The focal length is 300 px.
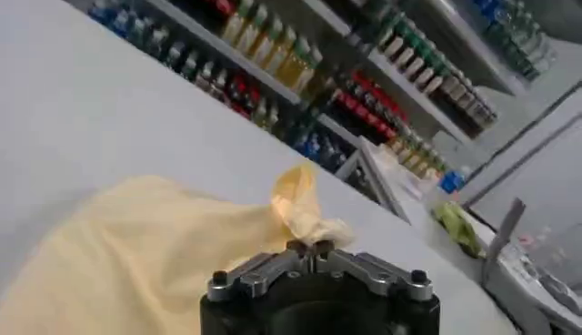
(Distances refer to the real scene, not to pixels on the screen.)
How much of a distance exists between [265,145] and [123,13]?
101.3cm

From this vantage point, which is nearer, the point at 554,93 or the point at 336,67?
the point at 336,67

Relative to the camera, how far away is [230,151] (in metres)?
0.48

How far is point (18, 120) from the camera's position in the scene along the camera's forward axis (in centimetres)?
27.4

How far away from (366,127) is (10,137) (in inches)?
56.02

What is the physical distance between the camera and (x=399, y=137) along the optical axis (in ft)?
5.11

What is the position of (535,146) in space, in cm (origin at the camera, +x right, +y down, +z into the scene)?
(195.4, -20.4, 238.9)

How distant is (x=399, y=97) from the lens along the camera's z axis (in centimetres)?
172.8

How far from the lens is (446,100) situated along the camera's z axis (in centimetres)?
153.0

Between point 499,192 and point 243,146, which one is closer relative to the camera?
point 243,146

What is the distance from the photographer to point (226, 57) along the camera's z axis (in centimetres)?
142.6

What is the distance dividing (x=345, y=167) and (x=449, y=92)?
0.67m

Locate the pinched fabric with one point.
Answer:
(300, 214)

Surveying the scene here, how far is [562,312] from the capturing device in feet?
4.43

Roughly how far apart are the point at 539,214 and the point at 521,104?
3.959ft

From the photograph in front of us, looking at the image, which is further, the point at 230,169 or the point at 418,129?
the point at 418,129

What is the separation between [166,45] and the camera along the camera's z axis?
1.23 metres

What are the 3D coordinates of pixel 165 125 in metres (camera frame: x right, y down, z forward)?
(-0.177, -0.065, 0.419)
